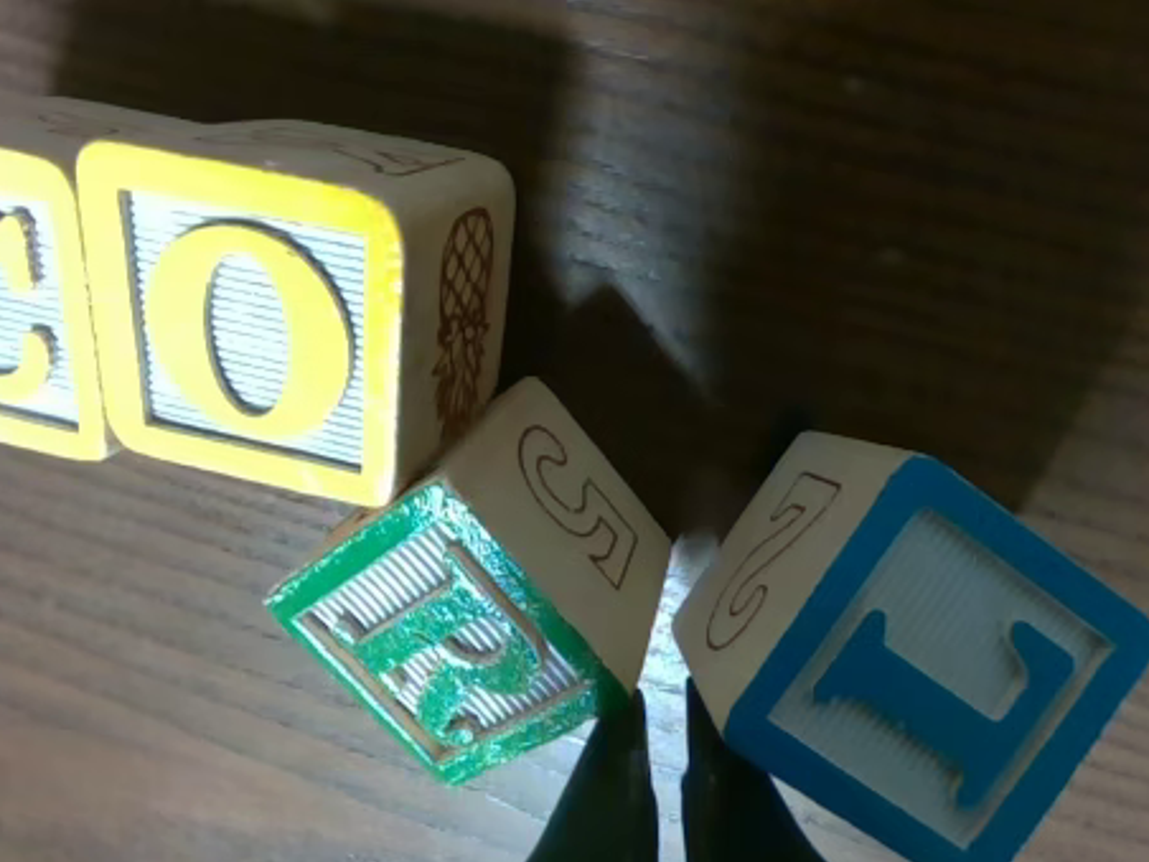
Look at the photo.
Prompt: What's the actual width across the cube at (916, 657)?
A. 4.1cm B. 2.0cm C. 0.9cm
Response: A

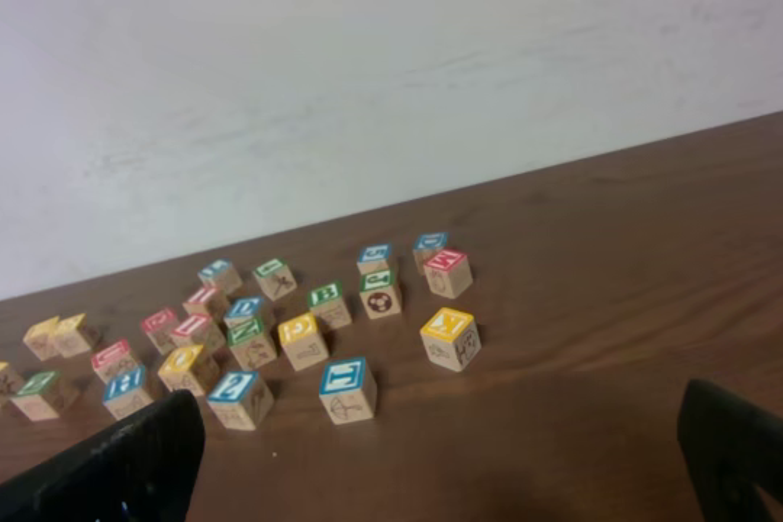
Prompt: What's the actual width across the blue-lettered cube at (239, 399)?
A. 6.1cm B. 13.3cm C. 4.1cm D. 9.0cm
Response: C

